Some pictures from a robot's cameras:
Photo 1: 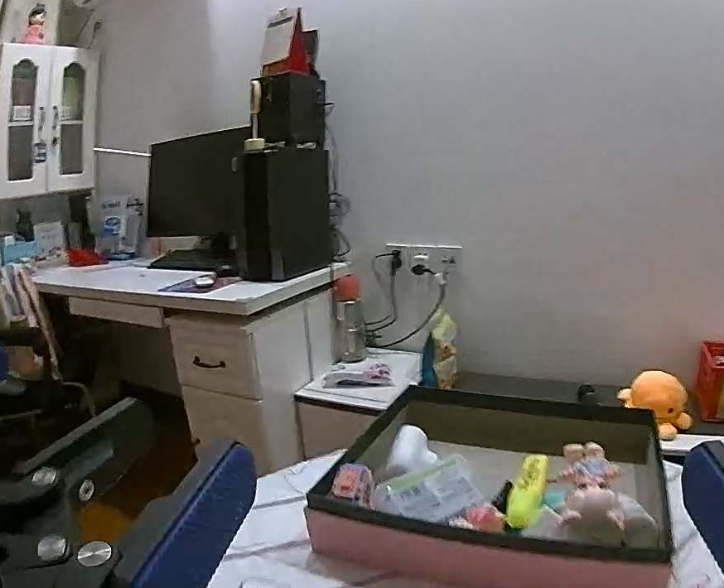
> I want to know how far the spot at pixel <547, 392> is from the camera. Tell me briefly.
Estimated at 4.4 ft.
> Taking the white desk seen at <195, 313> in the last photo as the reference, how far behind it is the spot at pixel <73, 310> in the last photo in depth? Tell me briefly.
I'd say 0.9 ft.
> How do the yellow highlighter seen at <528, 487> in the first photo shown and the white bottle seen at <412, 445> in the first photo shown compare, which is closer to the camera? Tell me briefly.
The yellow highlighter is nearer.
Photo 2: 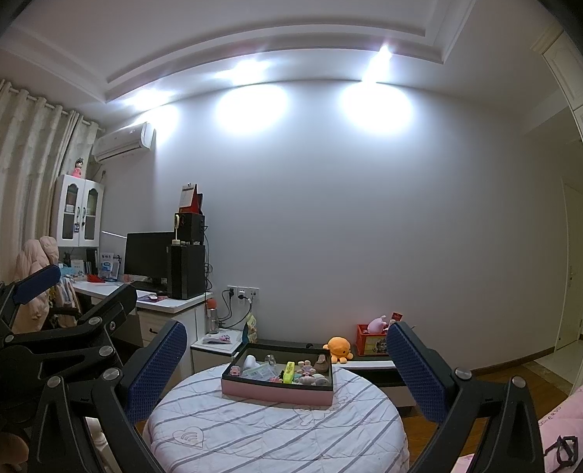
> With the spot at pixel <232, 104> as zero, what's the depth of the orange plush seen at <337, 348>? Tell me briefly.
-1.8 ft.
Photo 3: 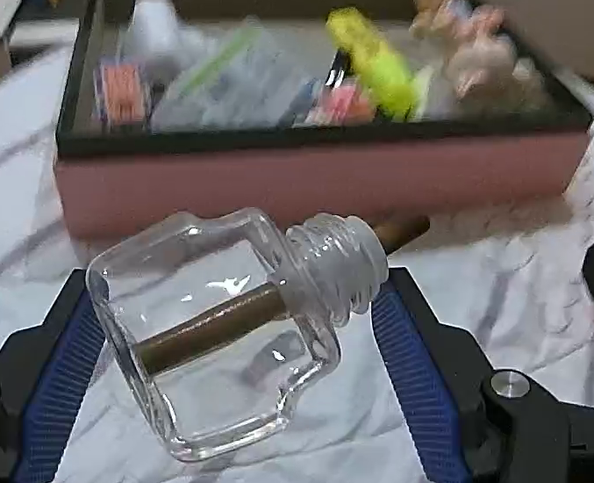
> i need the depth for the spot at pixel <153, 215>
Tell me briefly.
It's about 0.8 ft away.
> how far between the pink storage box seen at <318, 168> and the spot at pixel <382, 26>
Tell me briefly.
approx 0.8 ft
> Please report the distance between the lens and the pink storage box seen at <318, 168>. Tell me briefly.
Somewhere near 0.8 ft.
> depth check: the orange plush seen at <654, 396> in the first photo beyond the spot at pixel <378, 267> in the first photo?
No
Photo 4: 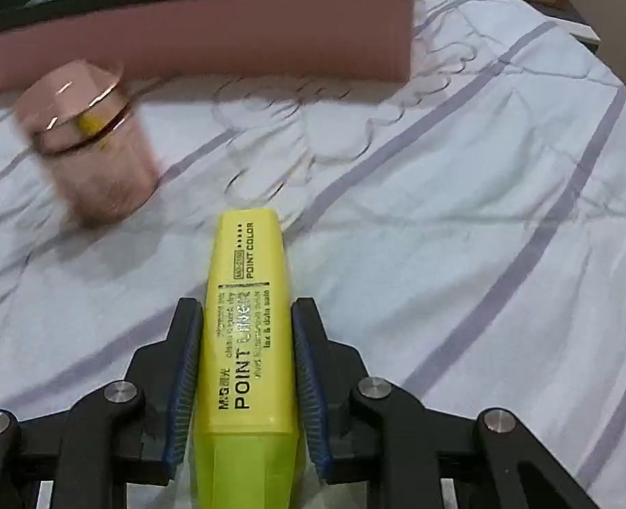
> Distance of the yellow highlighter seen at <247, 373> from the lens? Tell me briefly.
It's about 0.3 ft away.
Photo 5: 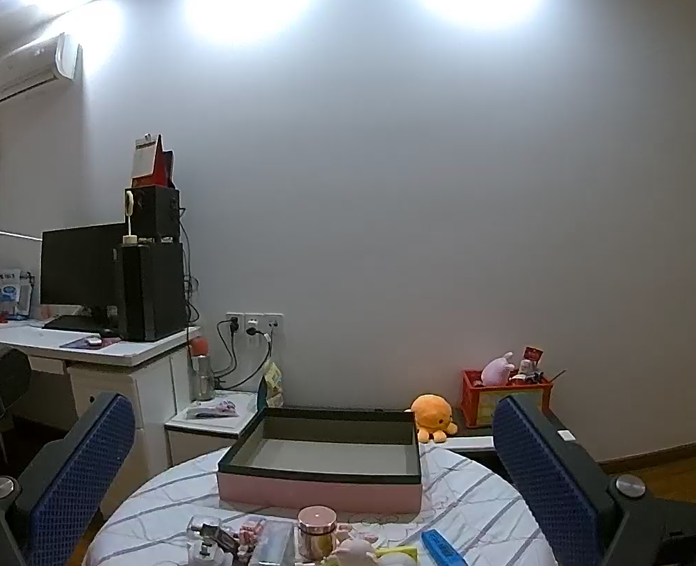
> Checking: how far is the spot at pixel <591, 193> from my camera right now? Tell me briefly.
The camera is 5.1 ft from the spot at pixel <591, 193>.
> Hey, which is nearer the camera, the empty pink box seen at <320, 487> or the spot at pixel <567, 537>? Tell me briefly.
Should be the spot at pixel <567, 537>.
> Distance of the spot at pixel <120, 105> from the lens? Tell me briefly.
Maybe 5.8 ft.
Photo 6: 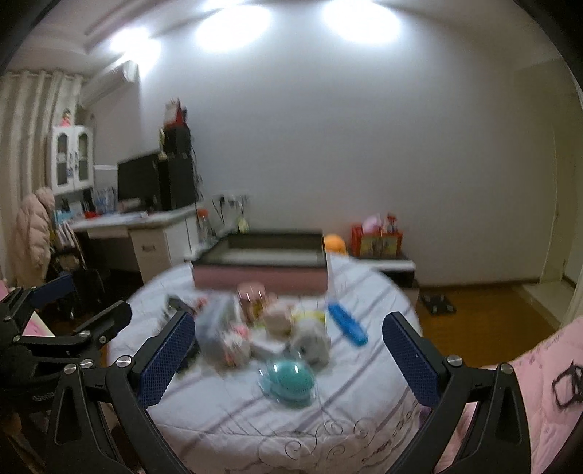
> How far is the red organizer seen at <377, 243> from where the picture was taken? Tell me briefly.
Estimated at 4.5 ft.
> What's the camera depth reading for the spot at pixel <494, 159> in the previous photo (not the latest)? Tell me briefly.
5.3 ft.
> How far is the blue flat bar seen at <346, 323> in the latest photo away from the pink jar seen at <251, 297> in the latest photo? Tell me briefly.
Somewhere around 0.5 ft.
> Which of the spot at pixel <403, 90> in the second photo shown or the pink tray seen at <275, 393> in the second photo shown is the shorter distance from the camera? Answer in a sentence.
The pink tray seen at <275, 393> in the second photo shown is closest.
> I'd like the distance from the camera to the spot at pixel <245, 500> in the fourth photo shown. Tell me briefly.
Looks like 0.3 ft.
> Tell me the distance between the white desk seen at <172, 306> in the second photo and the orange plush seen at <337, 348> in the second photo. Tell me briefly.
Approximately 3.4 ft.
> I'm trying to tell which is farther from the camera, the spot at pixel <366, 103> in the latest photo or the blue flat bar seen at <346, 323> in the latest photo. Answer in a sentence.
The spot at pixel <366, 103> in the latest photo is the more distant one.
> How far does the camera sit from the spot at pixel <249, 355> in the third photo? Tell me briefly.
Close to 0.3 ft.
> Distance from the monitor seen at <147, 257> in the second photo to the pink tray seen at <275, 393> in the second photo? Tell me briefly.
They're about 5.4 ft apart.
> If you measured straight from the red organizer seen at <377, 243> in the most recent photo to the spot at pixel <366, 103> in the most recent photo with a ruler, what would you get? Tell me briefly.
I get 3.2 ft.
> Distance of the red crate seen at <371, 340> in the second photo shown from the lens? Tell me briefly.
I'd estimate 4.6 ft.
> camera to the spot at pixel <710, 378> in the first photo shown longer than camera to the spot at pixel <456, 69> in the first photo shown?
No
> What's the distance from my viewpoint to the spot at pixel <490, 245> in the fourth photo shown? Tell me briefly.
Estimated at 0.4 ft.
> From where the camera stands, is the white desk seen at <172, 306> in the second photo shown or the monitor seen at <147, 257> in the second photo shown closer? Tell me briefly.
The white desk.
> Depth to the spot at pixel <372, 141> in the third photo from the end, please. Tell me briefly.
Around 0.5 ft.
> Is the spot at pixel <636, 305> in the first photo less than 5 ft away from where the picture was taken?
Yes
